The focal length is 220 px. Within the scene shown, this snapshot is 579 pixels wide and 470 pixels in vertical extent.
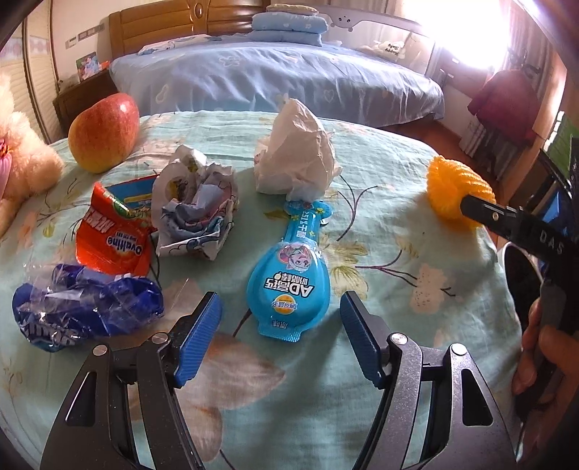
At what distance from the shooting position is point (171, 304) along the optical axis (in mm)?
116

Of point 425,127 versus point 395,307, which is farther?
point 425,127

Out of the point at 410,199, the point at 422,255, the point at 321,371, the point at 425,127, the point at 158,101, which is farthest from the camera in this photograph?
the point at 425,127

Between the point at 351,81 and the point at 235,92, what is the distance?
0.356 m

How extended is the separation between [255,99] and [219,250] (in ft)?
1.086

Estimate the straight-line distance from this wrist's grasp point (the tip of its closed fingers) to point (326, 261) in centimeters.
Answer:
3.8

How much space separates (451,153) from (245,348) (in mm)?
2136

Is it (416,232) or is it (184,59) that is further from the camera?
(184,59)

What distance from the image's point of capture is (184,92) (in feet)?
0.950

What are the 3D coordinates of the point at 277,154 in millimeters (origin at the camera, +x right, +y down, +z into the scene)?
(-1, -53, 135)

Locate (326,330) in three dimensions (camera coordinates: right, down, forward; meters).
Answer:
(0.026, 0.051, 0.114)

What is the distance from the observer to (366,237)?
6.08 inches

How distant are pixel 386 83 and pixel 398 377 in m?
0.839

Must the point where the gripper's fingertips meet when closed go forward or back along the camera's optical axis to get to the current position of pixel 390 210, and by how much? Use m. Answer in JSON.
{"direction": "forward", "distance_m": 0.040}

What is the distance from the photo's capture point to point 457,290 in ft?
0.424

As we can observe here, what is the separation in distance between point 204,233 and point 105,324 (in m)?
0.073

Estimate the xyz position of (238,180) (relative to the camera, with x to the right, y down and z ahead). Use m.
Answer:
(-0.034, -0.048, 0.182)

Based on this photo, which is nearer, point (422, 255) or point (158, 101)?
point (422, 255)

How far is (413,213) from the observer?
0.171 meters

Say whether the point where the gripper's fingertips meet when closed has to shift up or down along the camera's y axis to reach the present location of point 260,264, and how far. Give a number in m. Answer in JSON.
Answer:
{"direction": "up", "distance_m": 0.020}

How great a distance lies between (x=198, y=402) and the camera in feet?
0.279

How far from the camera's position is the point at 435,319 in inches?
4.57

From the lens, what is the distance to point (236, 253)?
141 mm

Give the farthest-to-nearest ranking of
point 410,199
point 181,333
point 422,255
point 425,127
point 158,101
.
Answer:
point 425,127 → point 158,101 → point 410,199 → point 422,255 → point 181,333

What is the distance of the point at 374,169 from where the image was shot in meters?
0.207

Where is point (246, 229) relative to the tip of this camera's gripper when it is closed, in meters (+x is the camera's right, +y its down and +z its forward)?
(-0.022, -0.041, 0.022)

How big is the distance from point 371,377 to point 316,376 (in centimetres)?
3.9
